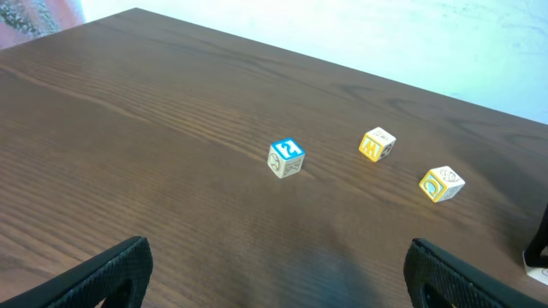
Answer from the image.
Tell me the distance from the viewpoint to the white block at (378, 141). Report lengths in centimeters.
=> 35.2 centimeters
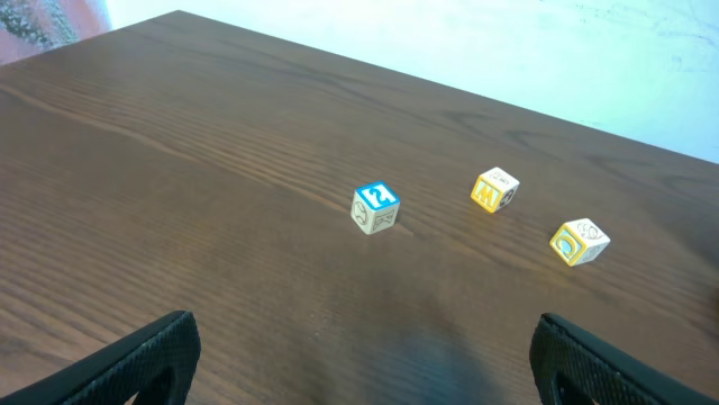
Tell me the distance from the viewpoint to the block at (375, 203). Report lengths in centimeters.
=> 30.3 centimeters
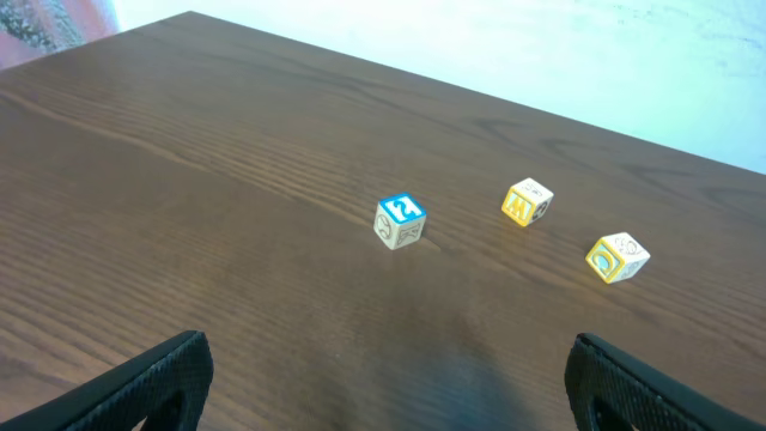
Tell me the distance from the viewpoint to the block at (400, 216). Report lengths in centimeters.
=> 30.3 centimeters
